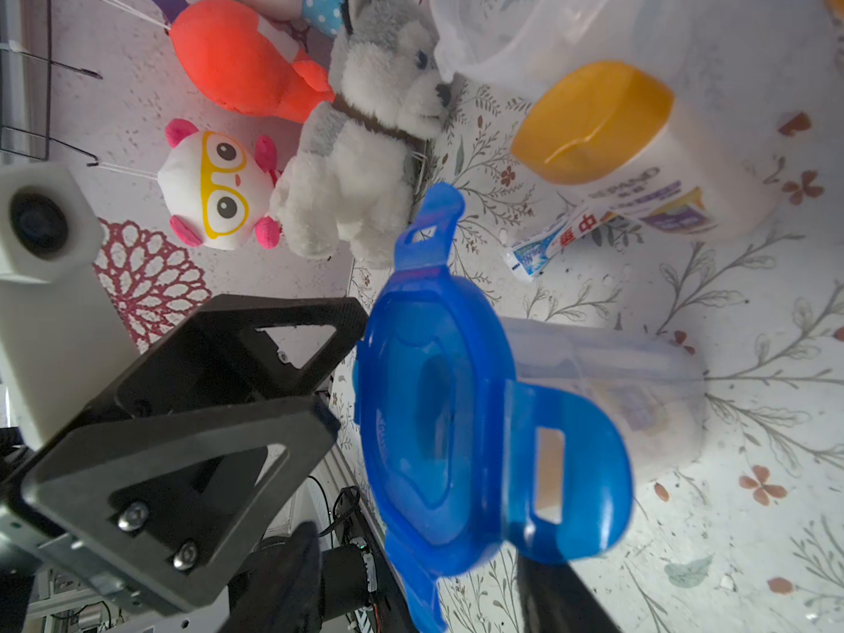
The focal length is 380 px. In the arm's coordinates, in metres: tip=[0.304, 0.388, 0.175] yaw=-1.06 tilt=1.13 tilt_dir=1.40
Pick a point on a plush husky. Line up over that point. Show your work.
Plush husky: at (344, 188)
Where the gripper would land: (714, 476)
Offset right in the picture: about -0.246 m
Offset up in the picture: about 0.212 m
Picture right, in the arm's axes = (cos(yaw), sin(yaw)) = (cos(-1.06), sin(-1.06)) = (0.489, -0.872)
Picture up, in the arm's axes = (-sin(yaw), cos(yaw)) = (0.872, 0.489)
Move = offset right * picture right + offset up * picture up = -0.246 * (0.489, -0.872) + 0.212 * (0.872, 0.489) = (0.065, 0.318) m
Goal = tip + move = (0.304, 0.388) + (0.065, 0.318) = (0.369, 0.706) m
Distance to move = sqrt(0.065^2 + 0.318^2) = 0.325 m
Lined up to begin with (within 0.02 m)? 0.325 >= 0.02, so no
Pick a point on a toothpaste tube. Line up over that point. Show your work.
Toothpaste tube: at (531, 253)
Where the gripper would land: (714, 476)
Offset right in the picture: about -0.083 m
Offset up in the picture: about 0.119 m
Picture right, in the arm's axes = (cos(yaw), sin(yaw)) = (cos(-1.06), sin(-1.06)) = (0.489, -0.872)
Picture up, in the arm's axes = (-sin(yaw), cos(yaw)) = (0.872, 0.489)
Move = offset right * picture right + offset up * picture up = -0.083 * (0.489, -0.872) + 0.119 * (0.872, 0.489) = (0.063, 0.131) m
Goal = tip + move = (0.304, 0.388) + (0.063, 0.131) = (0.367, 0.519) m
Distance to move = sqrt(0.063^2 + 0.131^2) = 0.145 m
Lined up to begin with (within 0.02 m)? 0.145 >= 0.02, so no
